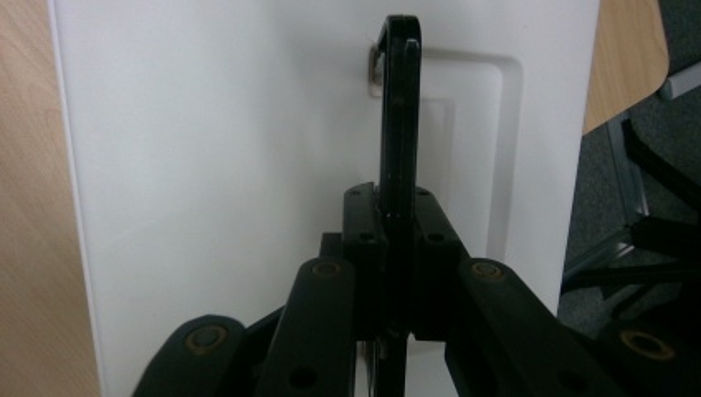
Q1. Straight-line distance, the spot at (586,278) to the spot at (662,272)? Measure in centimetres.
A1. The distance is about 19.0 centimetres.

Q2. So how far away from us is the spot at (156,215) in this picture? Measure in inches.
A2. I'd estimate 7.0 inches.

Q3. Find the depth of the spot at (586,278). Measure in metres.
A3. Looks like 1.104 metres.

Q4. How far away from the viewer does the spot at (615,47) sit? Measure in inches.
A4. It's about 12.6 inches away.

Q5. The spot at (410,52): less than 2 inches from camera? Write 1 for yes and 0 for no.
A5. 0

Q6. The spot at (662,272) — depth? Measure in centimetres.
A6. 103.0 centimetres.

